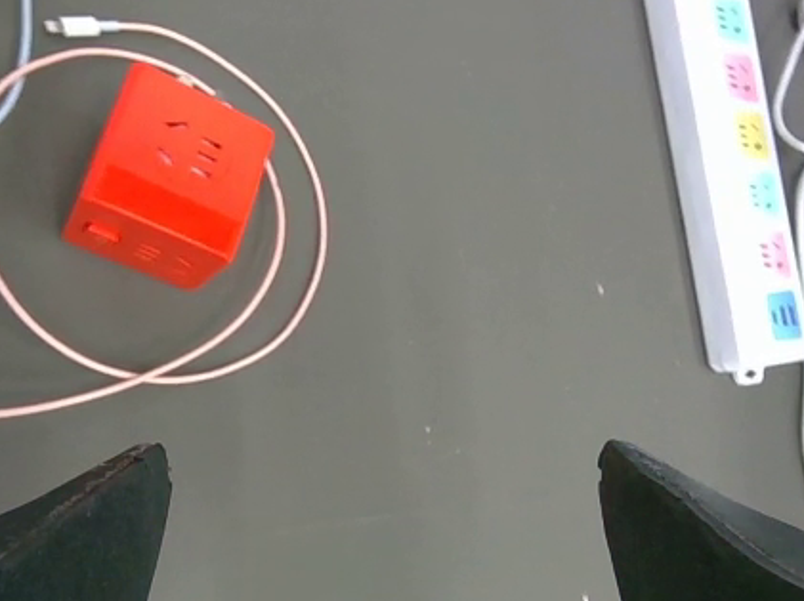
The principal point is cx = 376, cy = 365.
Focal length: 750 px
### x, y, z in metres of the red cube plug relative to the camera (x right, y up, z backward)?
(-0.073, 0.075, -0.276)

